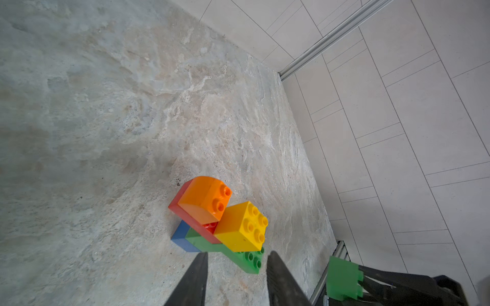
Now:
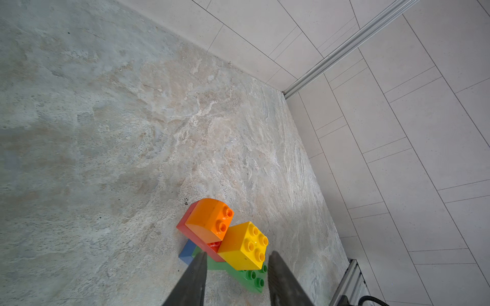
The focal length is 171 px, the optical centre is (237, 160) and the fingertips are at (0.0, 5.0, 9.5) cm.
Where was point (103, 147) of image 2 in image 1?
[82, 119]
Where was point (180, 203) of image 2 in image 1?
[171, 184]
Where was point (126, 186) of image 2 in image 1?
[110, 164]
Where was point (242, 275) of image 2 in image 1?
[238, 257]
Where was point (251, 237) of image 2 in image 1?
[250, 217]
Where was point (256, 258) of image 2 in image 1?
[255, 239]
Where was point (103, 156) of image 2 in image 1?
[82, 129]
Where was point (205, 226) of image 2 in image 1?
[201, 205]
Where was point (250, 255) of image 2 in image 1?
[250, 236]
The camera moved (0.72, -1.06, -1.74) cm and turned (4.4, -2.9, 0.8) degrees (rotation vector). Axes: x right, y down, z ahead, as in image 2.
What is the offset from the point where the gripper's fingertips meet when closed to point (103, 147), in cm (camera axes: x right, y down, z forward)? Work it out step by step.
Match in image 1: (82, 119)
Lens distortion: small, but non-square pixels can throw off triangulation
Depth by eye ≈ 23.0 cm
Right of the camera = (x - centre x) * depth / focal length = (103 - 237) * 23.0 / 171 = -18.0 cm
Down from the camera = (y - centre y) * depth / focal length = (147 - 160) * 23.0 / 171 = -1.7 cm
From the fingertips = (right, down, depth) - fingertips = (-18.0, -1.7, 23.0) - (0.0, 5.0, 9.5) = (-18.0, -6.7, 13.5) cm
Would closing now pinch that exact spot? no
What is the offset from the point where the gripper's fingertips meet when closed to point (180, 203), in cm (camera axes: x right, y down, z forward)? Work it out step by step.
Match in image 1: (171, 184)
Lens distortion: small
With the camera's turn undone = (171, 184) rotated by (-4.4, 2.9, -0.8) degrees = (180, 198)
Parallax in y = 198 - 203 = -5 px, too small to triangulate
Depth by eye ≈ 27.3 cm
Right of the camera ≈ -9.2 cm
Down from the camera ≈ 6.4 cm
From the fingertips = (right, down, depth) - fingertips = (-9.2, 6.4, 27.3) - (0.0, 5.0, 9.5) = (-9.2, 1.4, 17.8) cm
Would closing now pinch that exact spot? no
